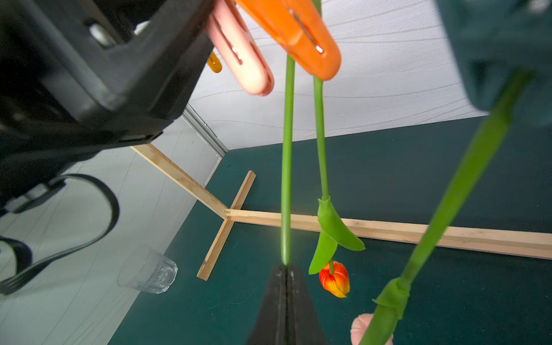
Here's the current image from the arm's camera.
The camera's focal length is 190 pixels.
1. nearer the camera? the pink clip at (241, 57) or the spot at (410, 218)
(A) the pink clip at (241, 57)
(B) the spot at (410, 218)
A
2. depth check: the spot at (508, 190) vs the spot at (240, 77), which is farther
(A) the spot at (508, 190)
(B) the spot at (240, 77)
A
3. the camera and the spot at (421, 29) more than 750 millimetres apart?
(A) No
(B) Yes
A
4. Which is nearer to us in this shot, the spot at (279, 301) or the spot at (348, 15)?
(A) the spot at (279, 301)
(B) the spot at (348, 15)
A
5. Along the viewing direction, how far away is the spot at (376, 35)?
(A) 367 millimetres
(B) 197 millimetres
A
